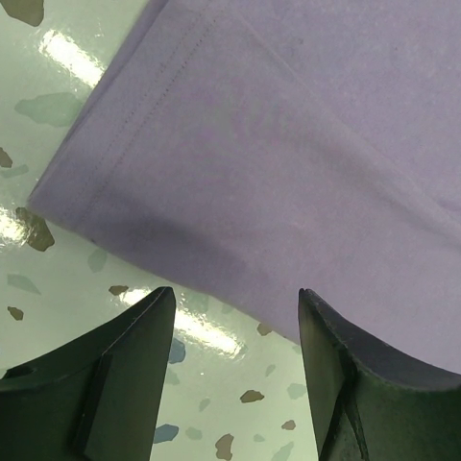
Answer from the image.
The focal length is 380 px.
Input: Is the purple cloth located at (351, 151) at a distance of less than 0.055 m from the tips of the gripper fingers? True or false?
Output: false
